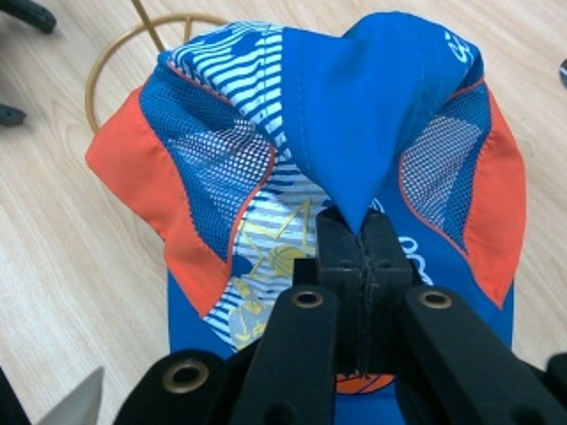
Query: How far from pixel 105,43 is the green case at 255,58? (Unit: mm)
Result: Green case not found
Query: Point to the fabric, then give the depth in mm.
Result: 357,133, 113 mm
